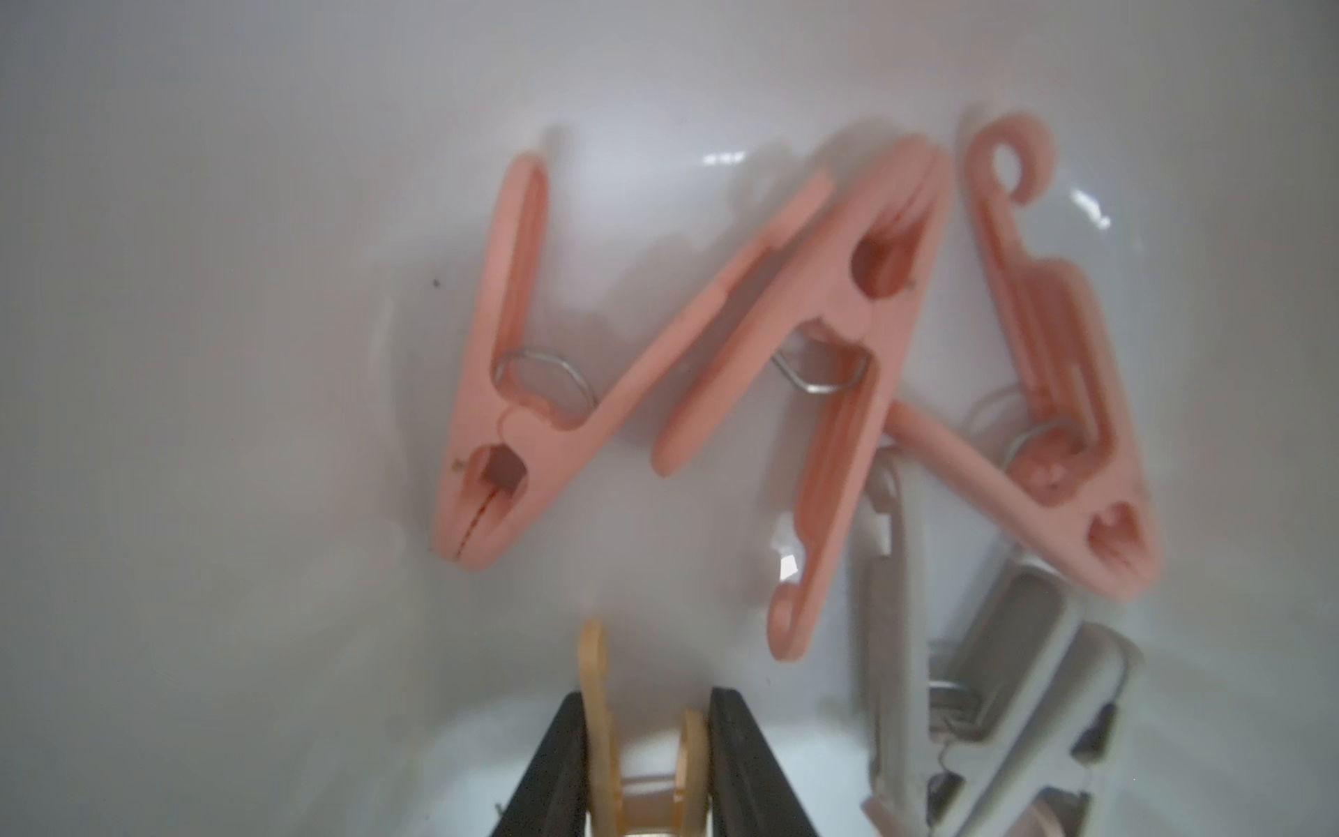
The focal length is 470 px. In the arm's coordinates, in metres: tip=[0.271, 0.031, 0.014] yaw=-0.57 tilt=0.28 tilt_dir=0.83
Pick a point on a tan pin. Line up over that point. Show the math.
Tan pin: pixel (600, 733)
Spot straight below the gripper: (651, 711)
Gap right in the picture ≈ -0.010 m
Gap up in the picture ≈ 0.002 m
Picture right, in the arm's axes = (cos(yaw), sin(yaw)) = (cos(-0.57), sin(-0.57)) = (0.842, -0.540)
Picture up, in the arm's axes = (-sin(yaw), cos(yaw)) = (0.540, 0.842)
Move = gap right × picture right + gap up × picture up = -0.010 × (0.842, -0.540) + 0.002 × (0.540, 0.842) = (-0.007, 0.007) m
Goal = tip + move = (0.271, 0.031) + (-0.007, 0.007) = (0.264, 0.038) m
Distance to move = √((-0.007)² + 0.007²) = 0.010 m
Lined up before the move (within 0.02 m)? 0.010 < 0.02, so yes
